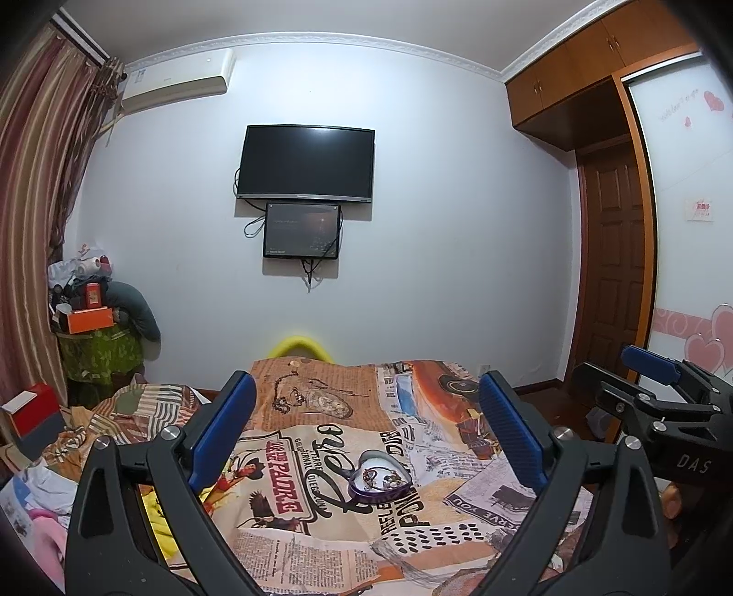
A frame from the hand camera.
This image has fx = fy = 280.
Operator: Need depth of the printed bedspread at pixel (x=321, y=504) from the camera.
Options: 34cm | 61cm | 18cm
Robot: 34cm
Operator: Need depth of the spot at pixel (x=579, y=240) from the camera.
Options: 85cm | 20cm | 41cm | 177cm
Robot: 177cm
Operator: Need depth of the spot at pixel (x=374, y=307) from the camera.
Options: 160cm | 93cm
Robot: 160cm
Operator: Need depth of the spot at pixel (x=144, y=372) from the camera.
Options: 135cm | 87cm
Robot: 135cm
